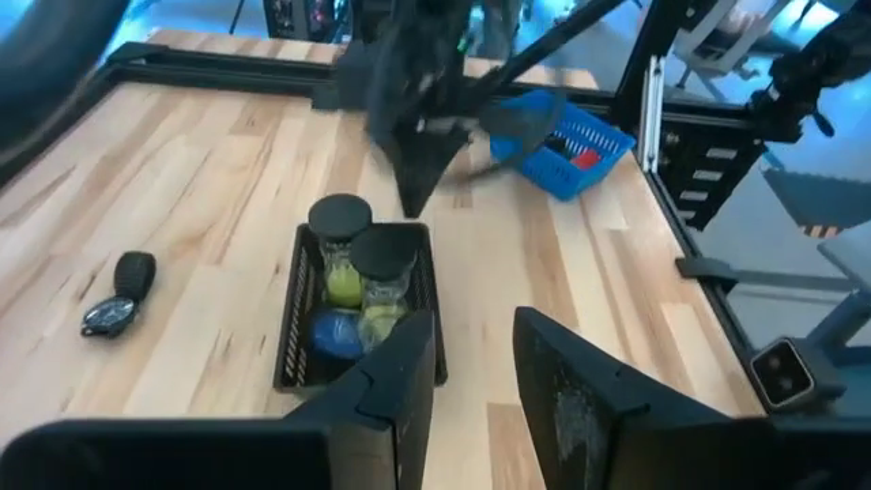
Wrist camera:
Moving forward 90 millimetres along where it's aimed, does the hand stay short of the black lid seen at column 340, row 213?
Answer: yep
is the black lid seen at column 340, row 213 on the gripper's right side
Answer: nope
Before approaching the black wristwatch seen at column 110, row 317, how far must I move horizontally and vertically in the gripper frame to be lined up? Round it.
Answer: Left: 11 inches and down: 4 inches.
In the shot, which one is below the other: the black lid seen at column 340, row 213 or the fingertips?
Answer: The fingertips.
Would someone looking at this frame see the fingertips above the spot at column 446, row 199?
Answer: Nope.
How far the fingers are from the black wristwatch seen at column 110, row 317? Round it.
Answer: Approximately 14 inches.
